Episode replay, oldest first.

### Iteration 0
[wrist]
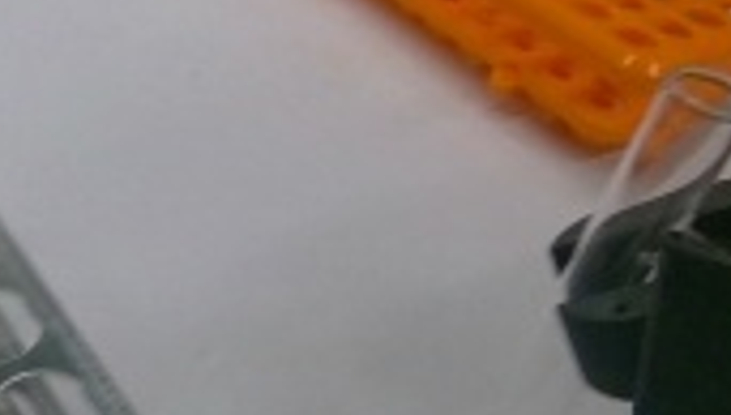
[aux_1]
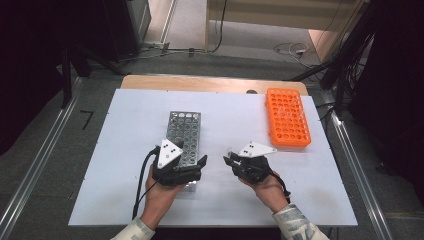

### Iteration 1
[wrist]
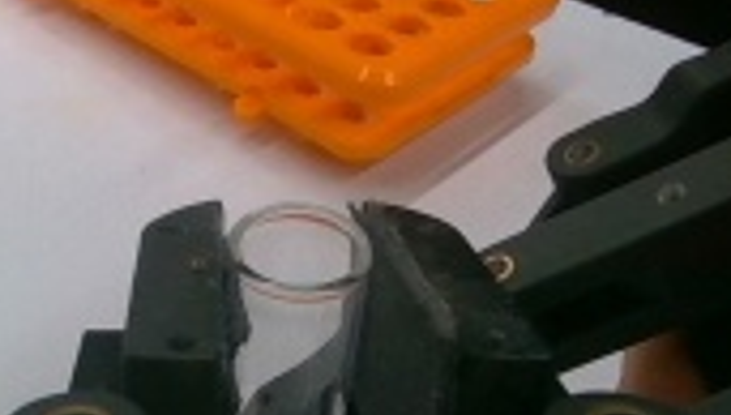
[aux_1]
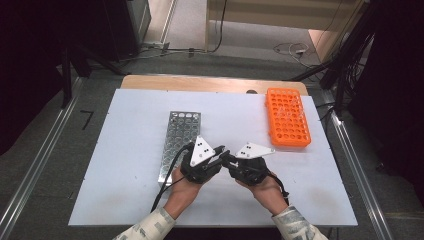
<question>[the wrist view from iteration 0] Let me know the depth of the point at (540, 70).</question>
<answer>15.9 inches</answer>
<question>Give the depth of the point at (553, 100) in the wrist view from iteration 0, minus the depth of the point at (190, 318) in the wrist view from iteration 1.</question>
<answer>12.2 inches</answer>
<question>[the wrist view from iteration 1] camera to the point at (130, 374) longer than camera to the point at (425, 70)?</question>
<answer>No</answer>
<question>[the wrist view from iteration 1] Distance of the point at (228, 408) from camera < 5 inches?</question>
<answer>Yes</answer>
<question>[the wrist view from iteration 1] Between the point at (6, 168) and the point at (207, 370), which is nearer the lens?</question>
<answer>The point at (207, 370)</answer>
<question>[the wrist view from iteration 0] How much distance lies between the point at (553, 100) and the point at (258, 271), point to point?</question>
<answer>6.1 inches</answer>
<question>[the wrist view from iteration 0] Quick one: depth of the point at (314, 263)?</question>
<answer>12.2 inches</answer>
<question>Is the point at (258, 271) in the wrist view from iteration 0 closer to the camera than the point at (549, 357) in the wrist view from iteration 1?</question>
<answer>No</answer>
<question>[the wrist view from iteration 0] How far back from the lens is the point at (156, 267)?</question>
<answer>11.4 inches</answer>
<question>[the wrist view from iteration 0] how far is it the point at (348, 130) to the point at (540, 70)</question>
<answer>3.4 inches</answer>
